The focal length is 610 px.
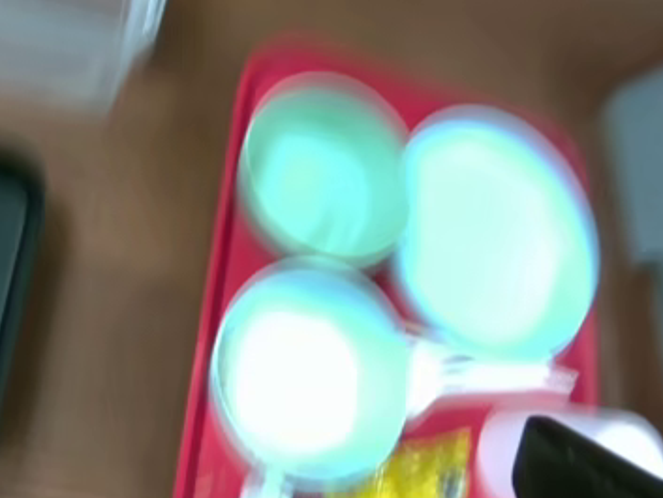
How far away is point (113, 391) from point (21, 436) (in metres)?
0.053

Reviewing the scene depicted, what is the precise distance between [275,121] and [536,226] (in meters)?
0.231

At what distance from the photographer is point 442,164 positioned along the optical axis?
0.466 m

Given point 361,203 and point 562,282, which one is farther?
point 562,282

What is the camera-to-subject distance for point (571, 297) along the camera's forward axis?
0.487 m

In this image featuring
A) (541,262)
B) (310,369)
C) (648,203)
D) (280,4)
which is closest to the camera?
(310,369)

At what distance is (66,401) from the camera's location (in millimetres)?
314

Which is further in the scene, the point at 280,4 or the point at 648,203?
the point at 648,203

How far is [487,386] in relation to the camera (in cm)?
43.7

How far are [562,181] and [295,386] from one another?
0.943 ft

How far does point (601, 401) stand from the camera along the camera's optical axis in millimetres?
493

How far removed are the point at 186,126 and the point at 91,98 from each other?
0.207 feet

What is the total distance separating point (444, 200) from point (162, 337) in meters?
0.229

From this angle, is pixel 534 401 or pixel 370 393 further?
pixel 534 401

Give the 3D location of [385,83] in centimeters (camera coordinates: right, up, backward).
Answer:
(3.9, 12.5, -46.9)

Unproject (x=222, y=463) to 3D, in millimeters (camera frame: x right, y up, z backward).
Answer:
(-63, -122, -345)

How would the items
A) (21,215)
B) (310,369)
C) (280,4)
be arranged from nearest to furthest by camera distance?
(21,215)
(310,369)
(280,4)

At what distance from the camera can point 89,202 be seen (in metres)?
0.344

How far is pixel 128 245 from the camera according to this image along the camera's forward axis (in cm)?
35.0

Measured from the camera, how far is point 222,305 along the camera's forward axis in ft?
1.202

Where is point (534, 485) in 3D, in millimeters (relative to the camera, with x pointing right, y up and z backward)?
(29, -35, -98)

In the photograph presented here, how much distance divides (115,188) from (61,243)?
0.155 feet

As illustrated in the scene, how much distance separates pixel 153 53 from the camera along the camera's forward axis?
1.269 ft
